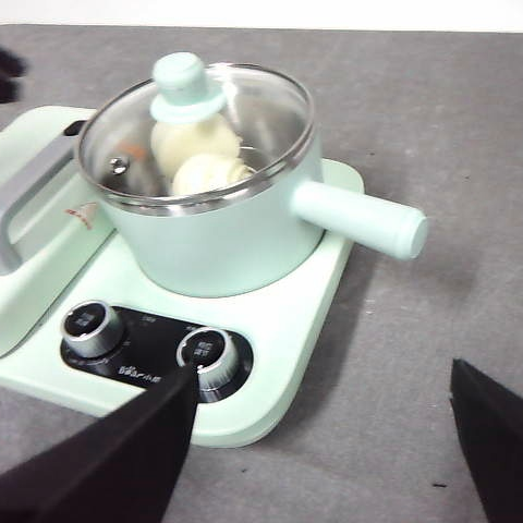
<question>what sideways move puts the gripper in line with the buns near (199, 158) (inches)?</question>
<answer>Probably 3.4 inches left.</answer>
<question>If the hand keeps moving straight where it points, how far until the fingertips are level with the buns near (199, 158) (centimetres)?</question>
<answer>Still 24.4 centimetres.</answer>
